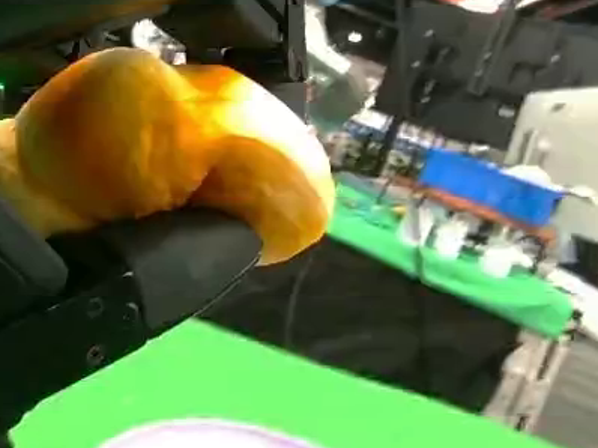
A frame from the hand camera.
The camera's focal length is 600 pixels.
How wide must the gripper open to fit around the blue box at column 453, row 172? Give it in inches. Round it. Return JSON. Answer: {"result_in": 3}
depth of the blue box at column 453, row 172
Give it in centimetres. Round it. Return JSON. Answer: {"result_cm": 108}
